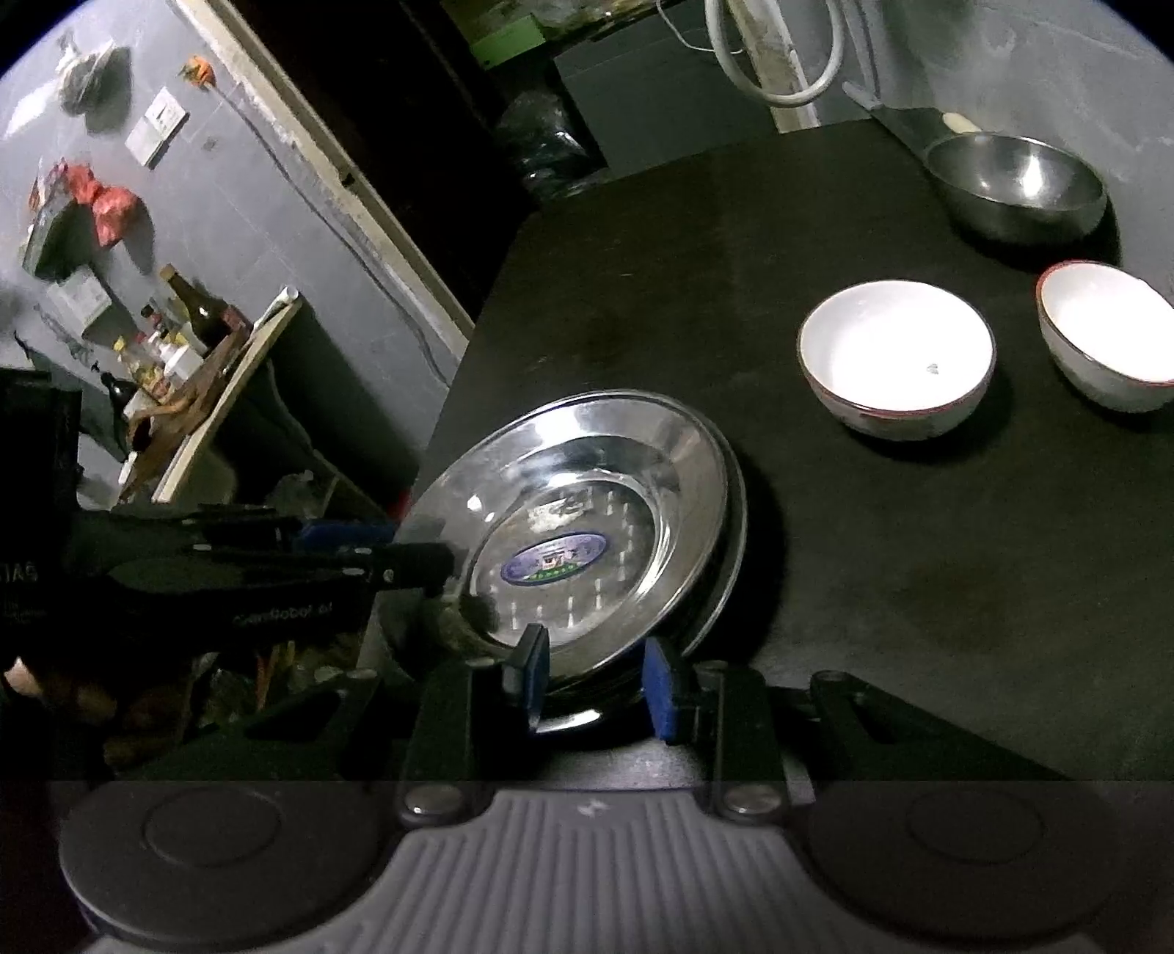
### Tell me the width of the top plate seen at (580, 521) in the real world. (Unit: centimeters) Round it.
About 12 cm

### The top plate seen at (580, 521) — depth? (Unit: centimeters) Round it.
About 21 cm

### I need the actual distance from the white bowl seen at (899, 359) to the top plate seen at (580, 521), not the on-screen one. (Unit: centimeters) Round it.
About 16 cm

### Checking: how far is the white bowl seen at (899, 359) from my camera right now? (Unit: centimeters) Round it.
About 21 cm

